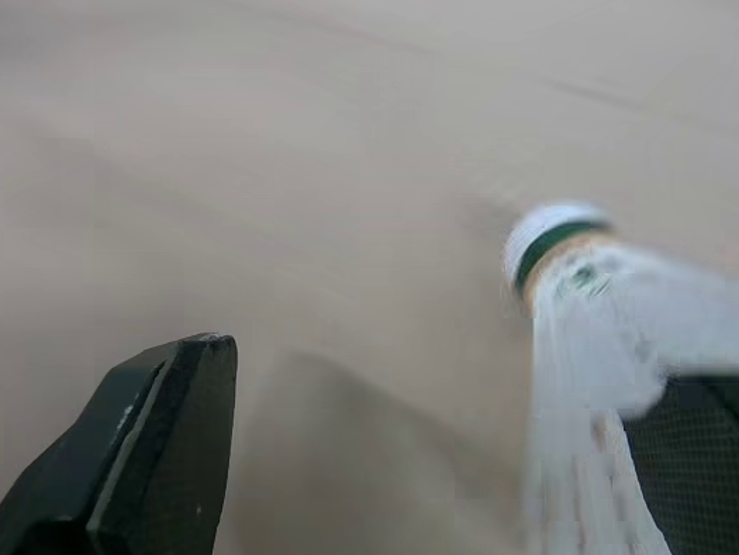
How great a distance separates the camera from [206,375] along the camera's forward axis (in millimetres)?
80

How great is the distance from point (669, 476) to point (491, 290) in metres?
0.057

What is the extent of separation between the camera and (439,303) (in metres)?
0.123

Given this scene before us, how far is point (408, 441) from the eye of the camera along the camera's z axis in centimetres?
10.1

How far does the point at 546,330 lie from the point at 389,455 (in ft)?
0.123

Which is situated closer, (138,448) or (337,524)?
(138,448)

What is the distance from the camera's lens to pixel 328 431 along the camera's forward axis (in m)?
0.102

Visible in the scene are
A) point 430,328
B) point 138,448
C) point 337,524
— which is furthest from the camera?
point 430,328

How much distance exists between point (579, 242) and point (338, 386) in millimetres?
55

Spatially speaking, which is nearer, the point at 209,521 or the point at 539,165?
the point at 209,521

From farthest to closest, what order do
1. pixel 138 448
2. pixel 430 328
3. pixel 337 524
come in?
pixel 430 328 > pixel 337 524 > pixel 138 448

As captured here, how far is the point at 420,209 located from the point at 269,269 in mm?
42

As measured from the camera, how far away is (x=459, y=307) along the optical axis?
122 mm

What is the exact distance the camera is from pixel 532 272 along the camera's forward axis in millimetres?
106

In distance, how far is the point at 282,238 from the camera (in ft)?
0.448

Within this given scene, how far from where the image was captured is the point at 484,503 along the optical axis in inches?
3.77

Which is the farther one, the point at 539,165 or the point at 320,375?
the point at 539,165

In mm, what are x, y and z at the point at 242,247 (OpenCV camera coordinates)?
(-31, -7, 134)

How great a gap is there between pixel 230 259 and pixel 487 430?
0.071 metres

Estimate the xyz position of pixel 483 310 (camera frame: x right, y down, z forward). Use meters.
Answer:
(0.025, 0.007, 0.121)

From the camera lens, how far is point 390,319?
12.0 cm

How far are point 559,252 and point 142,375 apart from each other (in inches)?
3.04

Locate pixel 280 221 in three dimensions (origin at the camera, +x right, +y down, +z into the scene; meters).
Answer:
(-0.023, -0.014, 0.141)
